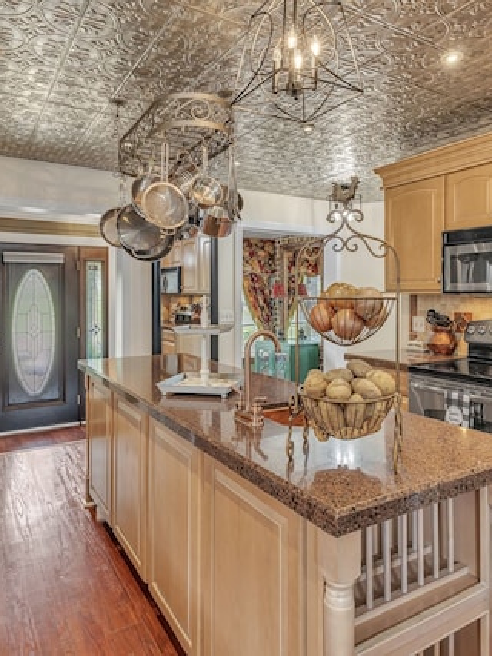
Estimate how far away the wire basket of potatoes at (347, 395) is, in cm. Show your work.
Edges: (297, 397), (398, 397)
True size ≈ 24.4 cm
Size in the image = 398 − 297 = 101 px
Focal length ≈ 500 px
Depth = focal length × true size ÷ size in the image = 500 × 24.4 ÷ 101 = 120.8 cm
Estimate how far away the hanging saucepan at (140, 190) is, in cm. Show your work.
Edges: (155, 175), (134, 206)
True size ≈ 19.0 cm
Size in the image = √((155 − 134)² + (206 − 175)²) = 37 px
Depth = focal length × true size ÷ size in the image = 500 × 19.0 ÷ 37 = 256.8 cm
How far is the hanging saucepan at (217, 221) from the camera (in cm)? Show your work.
Edges: (202, 221), (234, 221)
True size ≈ 16.0 cm
Size in the image = 234 − 202 = 32 px
Depth = focal length × true size ÷ size in the image = 500 × 16.0 ÷ 32 = 250.0 cm
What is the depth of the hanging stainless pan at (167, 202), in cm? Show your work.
Edges: (138, 206), (189, 206)
True size ≈ 23.7 cm
Size in the image = 189 − 138 = 51 px
Depth = focal length × true size ÷ size in the image = 500 × 23.7 ÷ 51 = 232.4 cm
